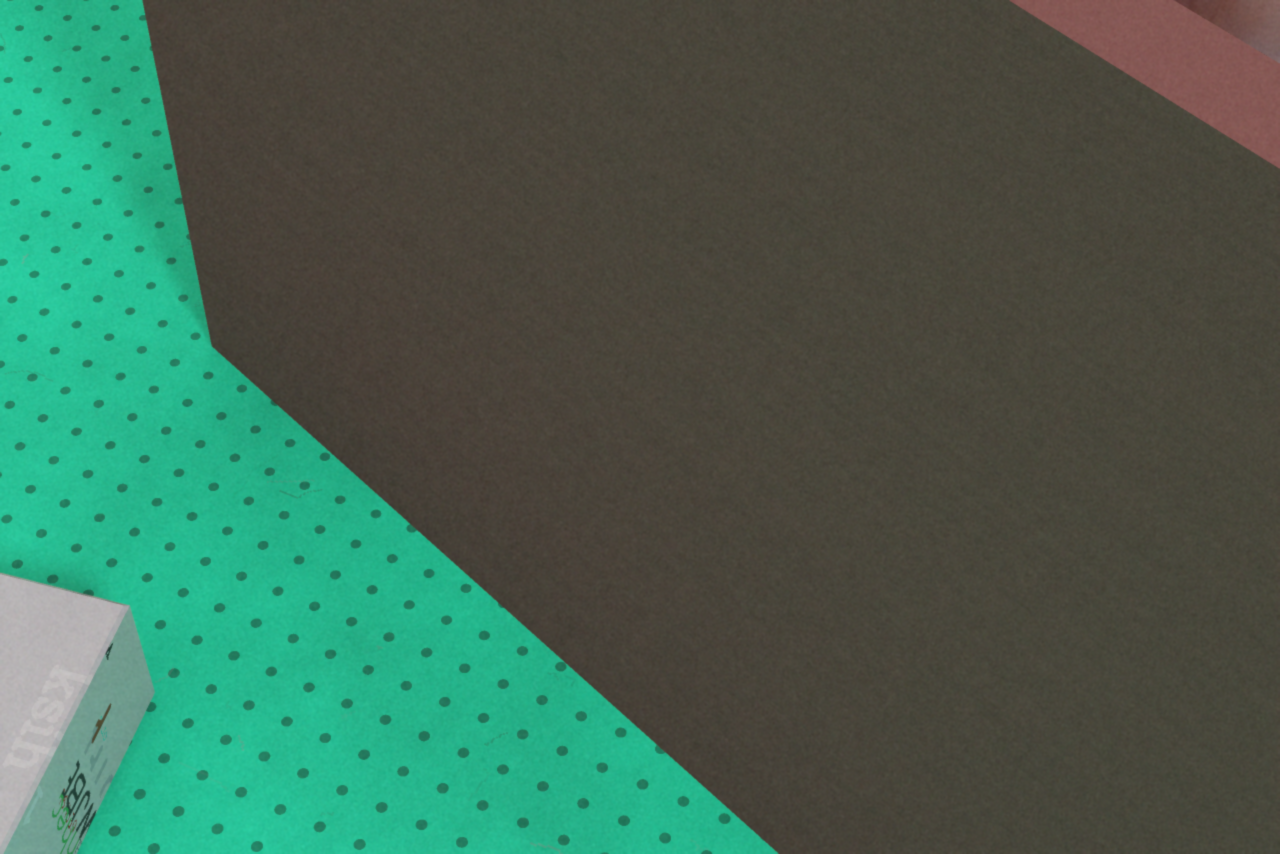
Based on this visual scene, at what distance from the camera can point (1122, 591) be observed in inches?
11.07

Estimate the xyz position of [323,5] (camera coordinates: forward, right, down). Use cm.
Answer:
(35.4, -5.3, -7.0)

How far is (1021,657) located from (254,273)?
0.665 ft

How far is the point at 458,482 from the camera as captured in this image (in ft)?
1.397

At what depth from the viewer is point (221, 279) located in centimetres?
46.0

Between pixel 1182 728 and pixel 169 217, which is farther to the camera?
pixel 169 217

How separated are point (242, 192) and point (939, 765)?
18.2cm

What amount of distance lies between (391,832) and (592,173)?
0.154 metres

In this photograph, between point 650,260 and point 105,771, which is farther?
point 105,771

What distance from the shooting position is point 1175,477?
0.260 metres

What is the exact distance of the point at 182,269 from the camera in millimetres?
502

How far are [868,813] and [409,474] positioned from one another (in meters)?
0.126

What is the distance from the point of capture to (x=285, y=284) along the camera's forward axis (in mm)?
435

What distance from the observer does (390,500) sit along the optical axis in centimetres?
45.9

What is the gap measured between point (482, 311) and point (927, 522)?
0.338 feet

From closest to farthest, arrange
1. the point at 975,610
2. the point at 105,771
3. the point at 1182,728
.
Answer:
1. the point at 1182,728
2. the point at 975,610
3. the point at 105,771

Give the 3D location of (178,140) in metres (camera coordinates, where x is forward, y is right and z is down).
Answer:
(0.433, -0.094, -0.059)

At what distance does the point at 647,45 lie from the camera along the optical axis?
291 millimetres

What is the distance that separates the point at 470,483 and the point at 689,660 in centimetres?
6.1

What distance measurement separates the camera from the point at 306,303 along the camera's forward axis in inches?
17.01

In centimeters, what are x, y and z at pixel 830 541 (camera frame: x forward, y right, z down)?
(33.0, 3.0, 1.8)

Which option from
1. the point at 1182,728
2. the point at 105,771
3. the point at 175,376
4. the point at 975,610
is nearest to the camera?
the point at 1182,728
